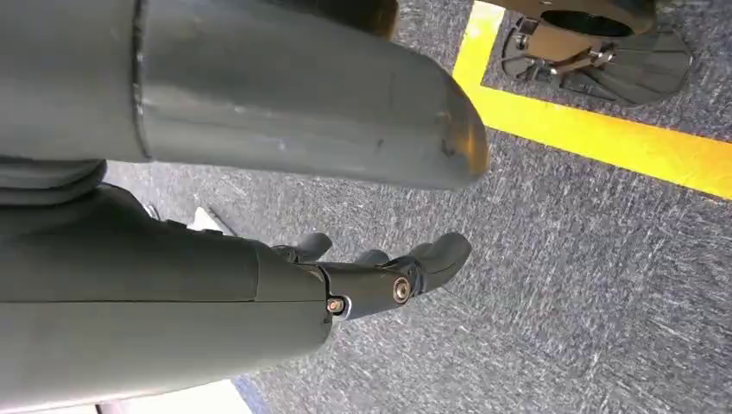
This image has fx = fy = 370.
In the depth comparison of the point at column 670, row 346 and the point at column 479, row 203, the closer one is the point at column 670, row 346.
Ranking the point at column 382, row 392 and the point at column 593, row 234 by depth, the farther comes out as the point at column 382, row 392.
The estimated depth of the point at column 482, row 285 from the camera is 618 mm.
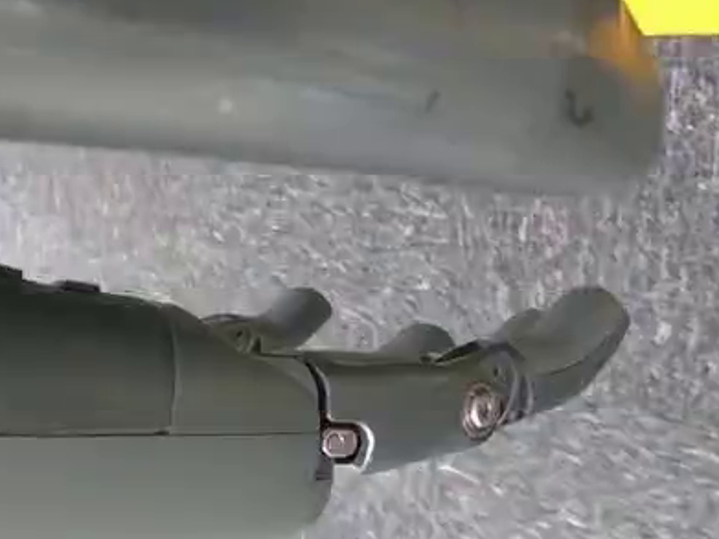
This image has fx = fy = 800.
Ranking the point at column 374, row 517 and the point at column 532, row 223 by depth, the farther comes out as the point at column 374, row 517.
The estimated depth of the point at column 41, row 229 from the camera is 1307 mm.
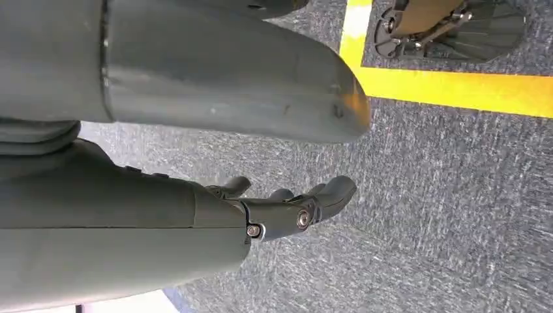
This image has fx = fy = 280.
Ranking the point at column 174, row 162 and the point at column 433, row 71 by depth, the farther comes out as the point at column 174, row 162.
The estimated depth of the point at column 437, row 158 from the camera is 511 mm.
